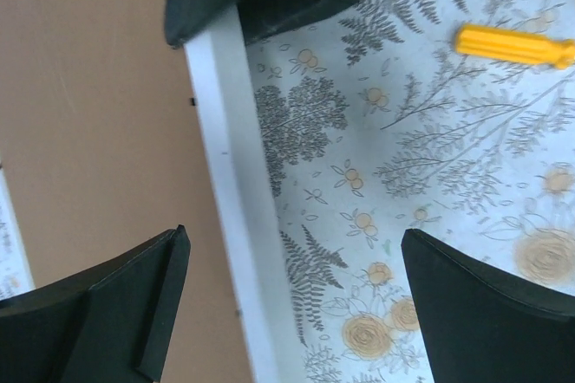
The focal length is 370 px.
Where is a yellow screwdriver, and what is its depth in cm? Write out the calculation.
Position in the image: (514, 46)
Opposite edges: (558, 70), (563, 40)
Apparent size = √((563 − 558)² + (70 − 40)²) = 30 px
True size ≈ 1.9 cm
Distance from the camera = focal length × true size / apparent size = 370 × 1.9 / 30 = 23.4 cm
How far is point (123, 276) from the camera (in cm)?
9.4
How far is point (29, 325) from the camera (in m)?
0.062
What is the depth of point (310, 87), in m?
0.284
